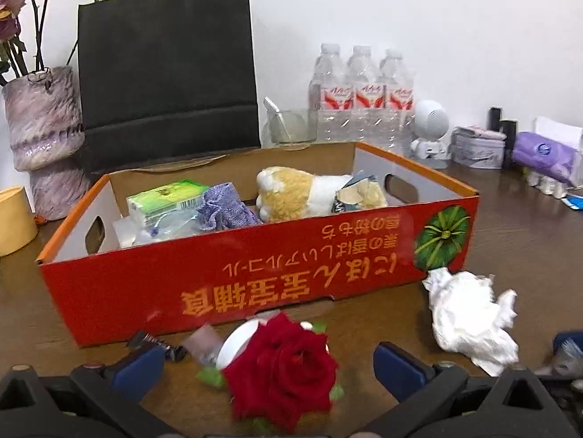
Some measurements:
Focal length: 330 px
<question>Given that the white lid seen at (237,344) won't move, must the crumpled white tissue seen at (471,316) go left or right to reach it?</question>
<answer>left</answer>
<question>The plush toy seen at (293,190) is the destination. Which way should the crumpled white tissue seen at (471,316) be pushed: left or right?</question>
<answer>left</answer>
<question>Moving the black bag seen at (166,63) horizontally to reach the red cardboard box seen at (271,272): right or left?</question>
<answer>right</answer>
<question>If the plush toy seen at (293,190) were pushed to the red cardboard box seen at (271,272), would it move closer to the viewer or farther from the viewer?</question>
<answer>closer</answer>
